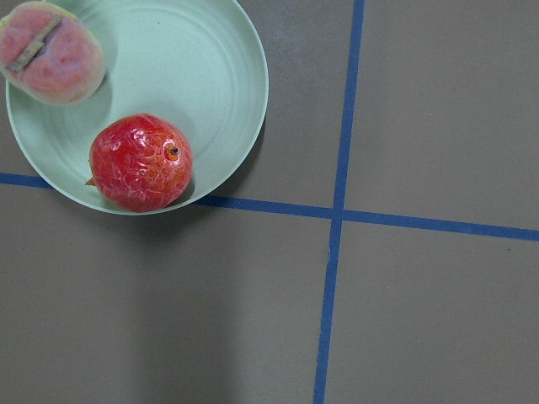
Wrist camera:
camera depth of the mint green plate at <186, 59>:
37.0 cm
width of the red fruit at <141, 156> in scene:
7.8 cm
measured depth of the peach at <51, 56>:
30.0 cm
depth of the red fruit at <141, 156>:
29.2 cm
